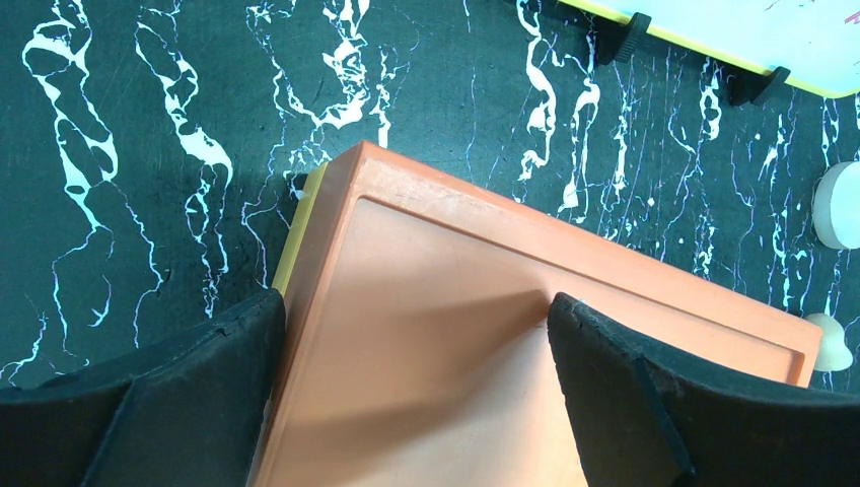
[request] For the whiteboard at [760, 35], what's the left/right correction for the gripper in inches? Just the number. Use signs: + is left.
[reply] -9.7
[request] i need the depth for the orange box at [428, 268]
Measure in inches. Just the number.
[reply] 5.3
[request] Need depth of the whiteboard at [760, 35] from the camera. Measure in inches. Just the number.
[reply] 12.3
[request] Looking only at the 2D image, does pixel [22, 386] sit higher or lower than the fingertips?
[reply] lower
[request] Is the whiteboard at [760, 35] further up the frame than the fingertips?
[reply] yes
